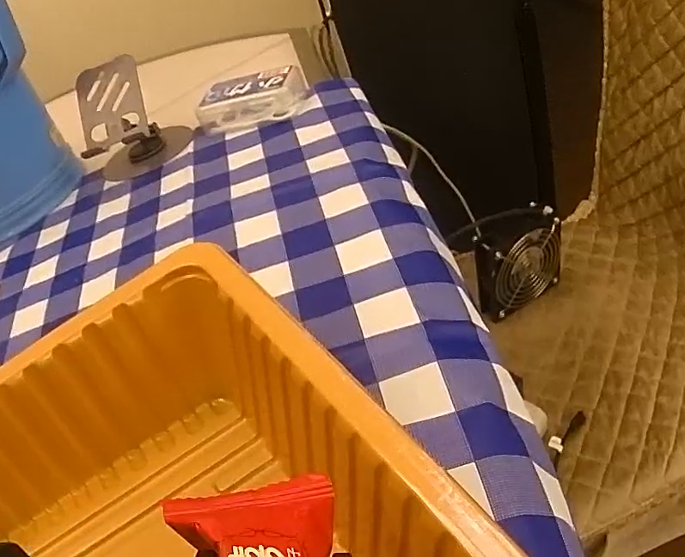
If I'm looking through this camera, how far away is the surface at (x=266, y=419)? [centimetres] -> about 26 cm
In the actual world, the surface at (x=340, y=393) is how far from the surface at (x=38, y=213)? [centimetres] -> about 43 cm
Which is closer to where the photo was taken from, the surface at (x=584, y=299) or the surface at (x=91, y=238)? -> the surface at (x=91, y=238)
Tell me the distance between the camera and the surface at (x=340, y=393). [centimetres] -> about 20 cm
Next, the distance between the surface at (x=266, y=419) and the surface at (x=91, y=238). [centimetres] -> about 28 cm
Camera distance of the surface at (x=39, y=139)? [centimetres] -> about 52 cm
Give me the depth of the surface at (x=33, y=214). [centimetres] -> about 52 cm
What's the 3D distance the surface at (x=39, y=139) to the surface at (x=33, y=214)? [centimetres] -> about 7 cm
